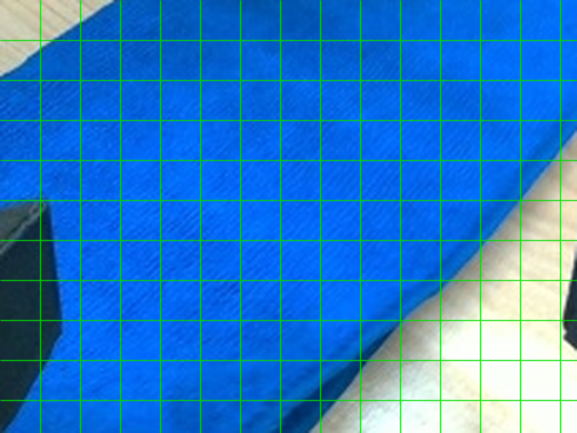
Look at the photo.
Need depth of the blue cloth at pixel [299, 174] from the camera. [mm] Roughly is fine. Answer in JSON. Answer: {"value_mm": 168}
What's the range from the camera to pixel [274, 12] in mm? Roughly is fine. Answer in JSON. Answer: {"value_mm": 208}
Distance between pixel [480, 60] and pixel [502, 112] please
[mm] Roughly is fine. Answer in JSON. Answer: {"value_mm": 22}
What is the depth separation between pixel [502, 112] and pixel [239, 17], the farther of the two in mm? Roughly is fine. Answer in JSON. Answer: {"value_mm": 30}
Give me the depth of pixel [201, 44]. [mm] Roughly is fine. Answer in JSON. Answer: {"value_mm": 200}
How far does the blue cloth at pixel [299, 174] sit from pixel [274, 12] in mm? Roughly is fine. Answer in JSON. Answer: {"value_mm": 74}
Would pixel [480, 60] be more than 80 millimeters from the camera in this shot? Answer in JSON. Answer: {"value": true}
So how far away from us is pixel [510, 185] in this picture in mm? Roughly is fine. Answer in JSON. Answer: {"value_mm": 163}
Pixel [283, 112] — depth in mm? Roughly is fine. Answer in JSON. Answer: {"value_mm": 181}
